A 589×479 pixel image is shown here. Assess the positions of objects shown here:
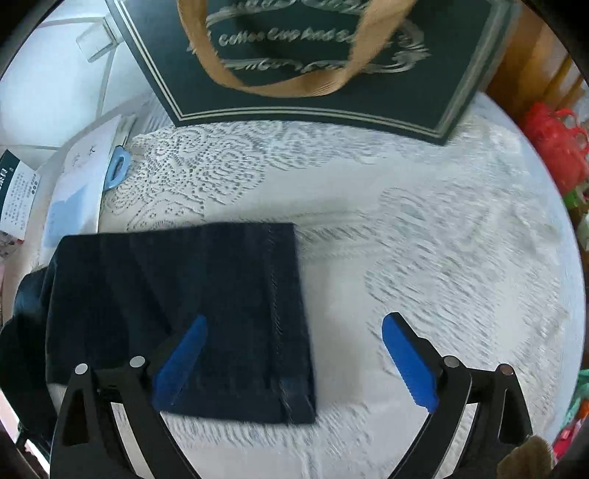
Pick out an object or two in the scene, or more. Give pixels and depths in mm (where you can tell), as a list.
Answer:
- green gift bag (317, 63): 111 mm
- dark jeans (177, 317): 133 mm
- lace tablecloth (423, 240)

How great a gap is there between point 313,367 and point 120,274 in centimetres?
16.1

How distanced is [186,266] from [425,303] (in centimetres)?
16.5

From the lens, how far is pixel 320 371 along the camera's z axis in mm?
127

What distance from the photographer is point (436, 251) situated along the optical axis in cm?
14.2

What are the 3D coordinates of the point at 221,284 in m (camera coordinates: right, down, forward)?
(-0.045, 0.023, 0.137)

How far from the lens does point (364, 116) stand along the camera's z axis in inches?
6.13

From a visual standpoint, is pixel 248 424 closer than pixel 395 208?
Yes

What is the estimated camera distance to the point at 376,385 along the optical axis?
121mm

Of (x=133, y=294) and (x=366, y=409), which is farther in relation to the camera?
(x=133, y=294)

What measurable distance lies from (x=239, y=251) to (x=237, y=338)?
0.055 meters

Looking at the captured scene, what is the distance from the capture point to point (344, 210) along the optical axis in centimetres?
15.4

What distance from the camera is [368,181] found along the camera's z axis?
159 mm

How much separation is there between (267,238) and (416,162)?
14.0 centimetres

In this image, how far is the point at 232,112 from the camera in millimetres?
170

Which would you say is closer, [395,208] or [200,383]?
[200,383]

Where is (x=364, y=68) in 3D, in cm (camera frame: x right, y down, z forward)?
(4.8, -12.0, 11.1)

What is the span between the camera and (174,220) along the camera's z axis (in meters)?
0.160
